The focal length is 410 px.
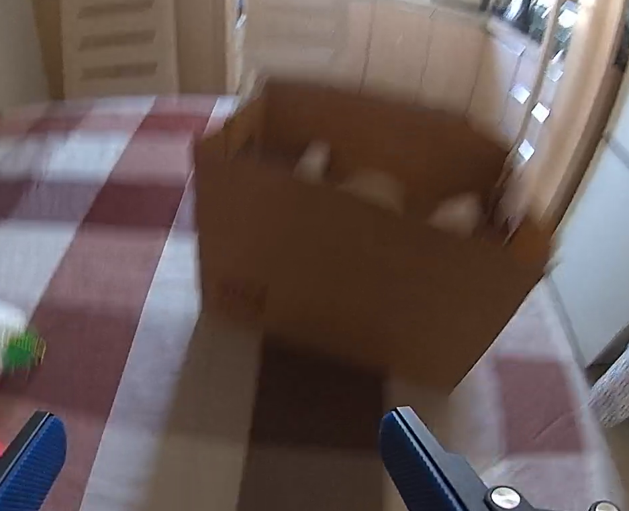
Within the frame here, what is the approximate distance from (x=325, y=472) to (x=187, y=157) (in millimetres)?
413

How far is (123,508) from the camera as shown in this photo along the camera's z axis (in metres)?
0.211

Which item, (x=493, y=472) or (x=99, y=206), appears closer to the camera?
(x=493, y=472)

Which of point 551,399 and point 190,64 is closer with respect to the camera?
point 551,399

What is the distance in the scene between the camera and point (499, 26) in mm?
2036

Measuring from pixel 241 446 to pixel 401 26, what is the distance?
2576 mm

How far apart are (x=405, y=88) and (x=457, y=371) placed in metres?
2.578

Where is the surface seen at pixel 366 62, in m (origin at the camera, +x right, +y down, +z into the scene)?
(0.376, -1.216, 2.415)

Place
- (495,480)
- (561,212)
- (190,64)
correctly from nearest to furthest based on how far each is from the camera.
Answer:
1. (495,480)
2. (190,64)
3. (561,212)

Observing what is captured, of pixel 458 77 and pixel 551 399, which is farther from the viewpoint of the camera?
pixel 458 77

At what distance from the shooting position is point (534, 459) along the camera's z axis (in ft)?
0.932

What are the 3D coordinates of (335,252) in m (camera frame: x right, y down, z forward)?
(0.013, -0.002, 0.250)

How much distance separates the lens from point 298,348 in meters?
0.328

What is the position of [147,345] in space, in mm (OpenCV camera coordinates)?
(-133, 72, 306)

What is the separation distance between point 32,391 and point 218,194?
21.4cm

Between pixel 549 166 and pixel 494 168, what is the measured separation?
1546 millimetres

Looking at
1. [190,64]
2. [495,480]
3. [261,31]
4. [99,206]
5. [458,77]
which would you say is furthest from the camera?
[458,77]

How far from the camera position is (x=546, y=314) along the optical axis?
40.6 centimetres

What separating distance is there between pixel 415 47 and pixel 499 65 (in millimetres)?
538

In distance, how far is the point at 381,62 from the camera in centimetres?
240.6

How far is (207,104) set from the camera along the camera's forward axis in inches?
24.96

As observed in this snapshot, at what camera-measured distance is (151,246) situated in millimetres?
386

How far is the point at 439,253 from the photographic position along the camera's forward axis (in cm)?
22.8
